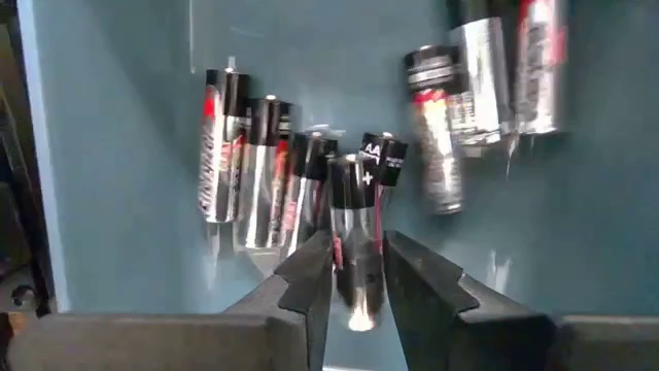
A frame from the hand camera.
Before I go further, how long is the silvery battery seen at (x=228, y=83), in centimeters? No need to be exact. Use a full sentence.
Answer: The real-world length of the silvery battery seen at (x=228, y=83) comes to approximately 5 centimeters.
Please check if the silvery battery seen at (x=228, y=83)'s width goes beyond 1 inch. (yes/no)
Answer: no
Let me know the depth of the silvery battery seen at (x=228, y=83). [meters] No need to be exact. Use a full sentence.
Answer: From the viewpoint of this photo, the silvery battery seen at (x=228, y=83) is 0.11 meters away.
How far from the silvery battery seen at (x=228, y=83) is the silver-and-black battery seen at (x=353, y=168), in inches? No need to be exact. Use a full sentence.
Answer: Measured point to point, the silver-and-black battery seen at (x=353, y=168) and the silvery battery seen at (x=228, y=83) are 2 inches apart.
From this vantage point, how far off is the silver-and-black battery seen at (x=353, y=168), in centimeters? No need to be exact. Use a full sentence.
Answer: From where the picture was taken, the silver-and-black battery seen at (x=353, y=168) is about 10 centimeters away.
